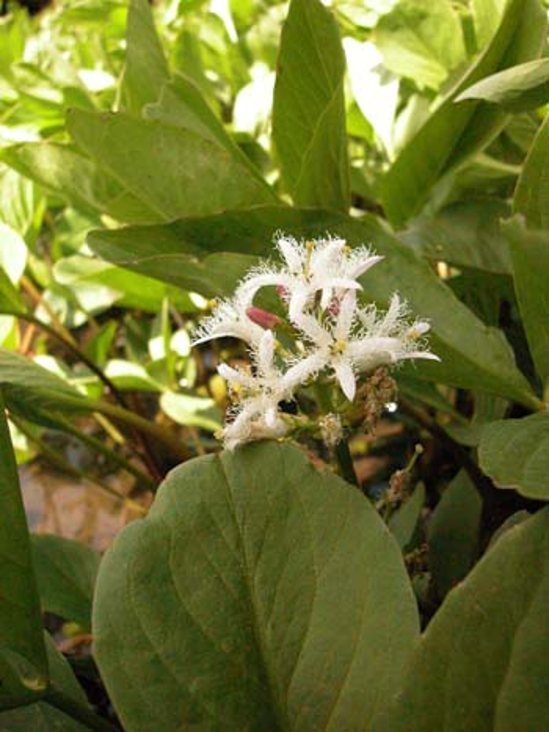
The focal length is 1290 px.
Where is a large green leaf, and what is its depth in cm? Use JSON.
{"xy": [396, 273], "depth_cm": 27.8}
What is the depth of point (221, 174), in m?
0.300
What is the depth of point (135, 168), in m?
0.304
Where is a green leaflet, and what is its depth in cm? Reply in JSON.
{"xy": [170, 165], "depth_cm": 30.1}
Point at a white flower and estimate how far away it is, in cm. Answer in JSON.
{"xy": [308, 334], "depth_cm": 25.8}
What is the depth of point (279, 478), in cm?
24.3
